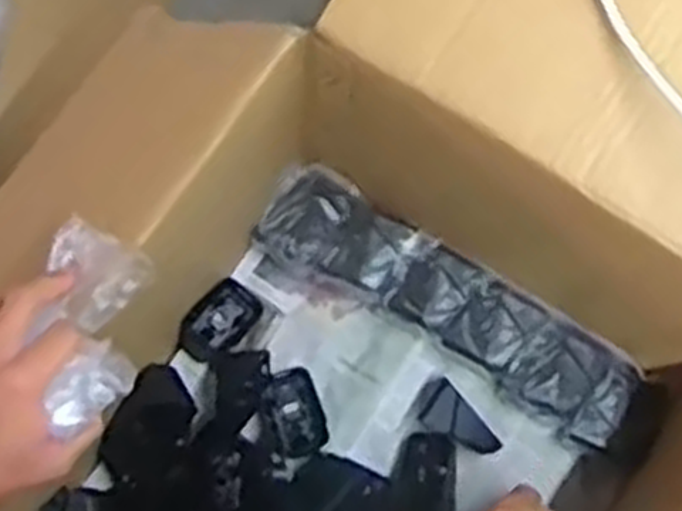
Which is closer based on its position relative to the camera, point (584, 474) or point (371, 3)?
point (371, 3)

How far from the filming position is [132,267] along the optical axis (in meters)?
0.67

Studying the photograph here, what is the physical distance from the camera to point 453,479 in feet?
2.96

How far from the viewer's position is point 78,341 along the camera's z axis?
625 mm

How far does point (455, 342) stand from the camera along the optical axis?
920 mm

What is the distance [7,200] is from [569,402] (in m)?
0.45

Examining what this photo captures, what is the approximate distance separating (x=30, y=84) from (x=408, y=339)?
1.650 feet

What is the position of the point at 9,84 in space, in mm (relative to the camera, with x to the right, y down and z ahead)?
(-346, -179, 1168)

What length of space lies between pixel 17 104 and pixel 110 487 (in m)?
0.45

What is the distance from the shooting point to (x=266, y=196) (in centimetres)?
90.6

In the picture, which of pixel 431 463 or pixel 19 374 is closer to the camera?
pixel 19 374

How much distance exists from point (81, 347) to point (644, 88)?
380 mm

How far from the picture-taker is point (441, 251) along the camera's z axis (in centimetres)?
94.4

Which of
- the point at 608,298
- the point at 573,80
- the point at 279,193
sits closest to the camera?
the point at 573,80

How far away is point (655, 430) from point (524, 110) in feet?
1.04

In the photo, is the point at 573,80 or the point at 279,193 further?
the point at 279,193

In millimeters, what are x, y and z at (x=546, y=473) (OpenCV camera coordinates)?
(165, 176, 935)

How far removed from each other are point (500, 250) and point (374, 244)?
112 millimetres

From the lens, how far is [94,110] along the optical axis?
0.79m

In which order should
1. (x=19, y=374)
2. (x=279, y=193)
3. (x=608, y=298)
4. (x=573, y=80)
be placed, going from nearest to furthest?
(x=19, y=374) → (x=573, y=80) → (x=608, y=298) → (x=279, y=193)

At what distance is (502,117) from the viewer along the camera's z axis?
2.370ft

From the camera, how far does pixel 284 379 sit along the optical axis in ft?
3.03

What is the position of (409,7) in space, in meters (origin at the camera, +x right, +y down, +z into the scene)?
(0.044, -0.158, 0.725)
